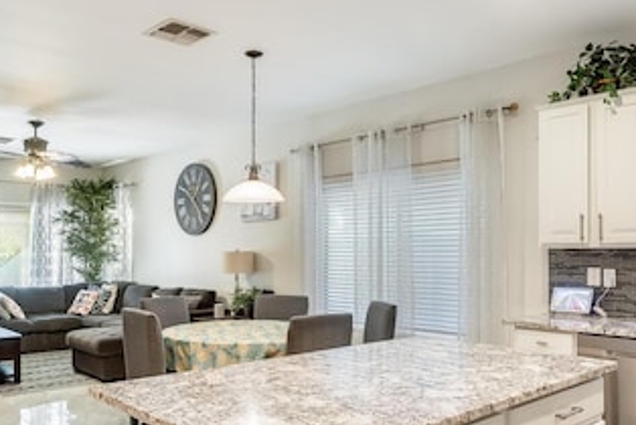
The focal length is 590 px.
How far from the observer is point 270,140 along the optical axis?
20.6 ft

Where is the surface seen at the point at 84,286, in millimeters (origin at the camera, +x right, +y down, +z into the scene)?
(-3288, 1047, 8057)

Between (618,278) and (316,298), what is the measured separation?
261cm

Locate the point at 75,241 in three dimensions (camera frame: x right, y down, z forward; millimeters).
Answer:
(-3457, 432, 8234)

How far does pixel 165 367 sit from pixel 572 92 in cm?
301

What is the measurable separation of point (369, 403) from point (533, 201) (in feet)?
9.66

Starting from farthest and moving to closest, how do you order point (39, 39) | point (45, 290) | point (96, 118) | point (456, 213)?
point (45, 290)
point (96, 118)
point (456, 213)
point (39, 39)

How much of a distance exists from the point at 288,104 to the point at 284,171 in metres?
0.83

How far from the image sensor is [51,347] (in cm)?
695

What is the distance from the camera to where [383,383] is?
197 cm

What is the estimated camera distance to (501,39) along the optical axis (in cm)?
397

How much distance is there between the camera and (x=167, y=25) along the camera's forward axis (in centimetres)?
361

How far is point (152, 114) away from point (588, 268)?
13.2 feet

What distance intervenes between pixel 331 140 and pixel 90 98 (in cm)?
218

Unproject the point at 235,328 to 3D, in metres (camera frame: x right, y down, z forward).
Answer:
(-0.60, 0.85, 4.19)

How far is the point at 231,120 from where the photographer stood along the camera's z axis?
6.04 metres

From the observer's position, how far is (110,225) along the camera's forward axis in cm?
837

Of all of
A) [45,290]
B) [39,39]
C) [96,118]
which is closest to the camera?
[39,39]

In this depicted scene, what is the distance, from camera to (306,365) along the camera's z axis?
2276mm

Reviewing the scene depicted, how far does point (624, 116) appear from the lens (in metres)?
3.55

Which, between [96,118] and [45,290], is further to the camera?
[45,290]

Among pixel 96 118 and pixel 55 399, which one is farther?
pixel 96 118

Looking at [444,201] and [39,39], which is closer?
[39,39]
